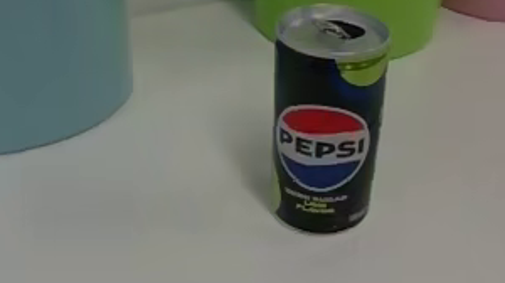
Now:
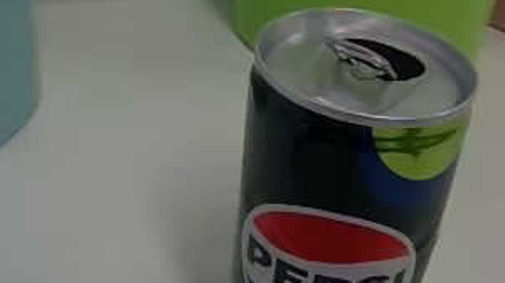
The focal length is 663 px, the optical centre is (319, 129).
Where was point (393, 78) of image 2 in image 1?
[347, 37]
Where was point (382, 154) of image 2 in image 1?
[342, 72]
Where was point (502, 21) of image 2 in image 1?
[455, 3]
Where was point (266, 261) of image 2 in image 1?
[290, 140]
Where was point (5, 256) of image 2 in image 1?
[134, 170]
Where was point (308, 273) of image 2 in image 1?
[313, 142]
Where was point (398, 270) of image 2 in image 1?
[360, 138]
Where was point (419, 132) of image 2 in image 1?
[361, 59]
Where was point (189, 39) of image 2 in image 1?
[224, 35]
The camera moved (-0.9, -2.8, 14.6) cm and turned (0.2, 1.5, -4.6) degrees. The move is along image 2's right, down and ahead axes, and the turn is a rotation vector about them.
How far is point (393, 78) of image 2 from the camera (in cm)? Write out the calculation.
Match in image 1: (347, 37)
Lens distortion: small
Without the rotation = (347, 37) rotated by (-0.2, -1.5, 4.6) degrees = (337, 41)
Parallax in x = 337 - 393 = -56 px
Pixels from centre = 337 - 319 = 18 px
Depth = (focal length * move right - pixels from centre * move ahead) / parallax = (663 * (-0.9) - 18 * 14.6) / (-56) = (-596.7 - 262.8) / (-56) = -859.5 / (-56) = 15.3 cm
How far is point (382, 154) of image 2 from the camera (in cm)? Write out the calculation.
Match in image 1: (342, 72)
Lens distortion: small
Without the rotation = (342, 72) rotated by (-0.2, -1.5, 4.6) degrees = (329, 76)
Parallax in y = 76 - 154 = -78 px
Pixels from centre = 76 - 129 = -53 px
Depth = (focal length * move down - pixels from centre * move ahead) / parallax = (663 * (-2.8) - (-53) * 14.6) / (-78) = (-1856.4 - (-773.8)) / (-78) = -1082.6 / (-78) = 13.9 cm
